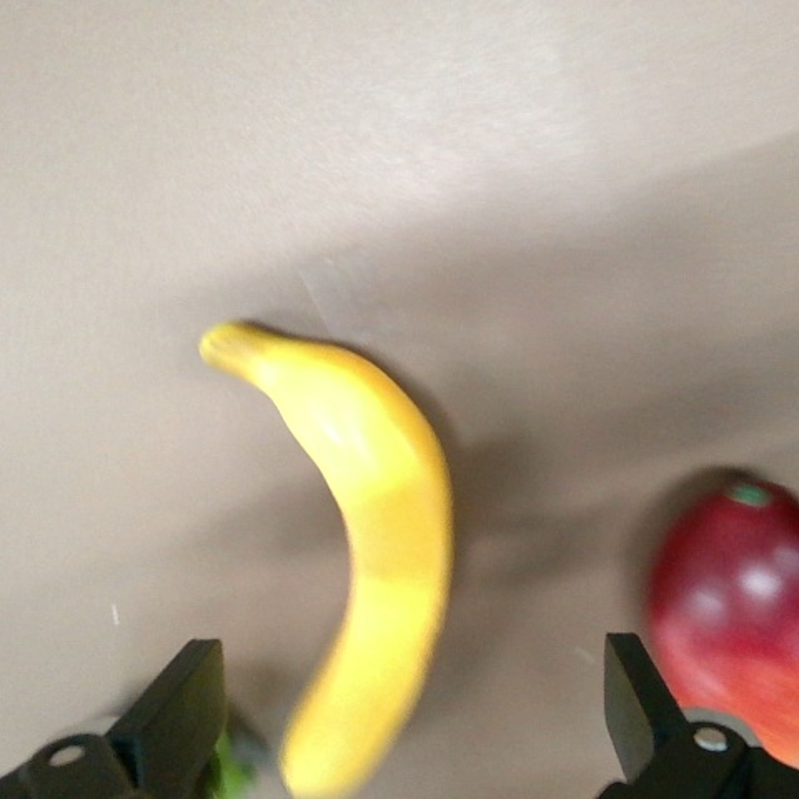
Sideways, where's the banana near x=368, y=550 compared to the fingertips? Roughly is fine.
2 centimeters left
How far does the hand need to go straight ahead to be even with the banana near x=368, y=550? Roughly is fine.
5 centimeters
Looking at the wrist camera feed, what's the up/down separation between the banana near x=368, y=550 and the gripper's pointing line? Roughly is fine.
1 centimeter up
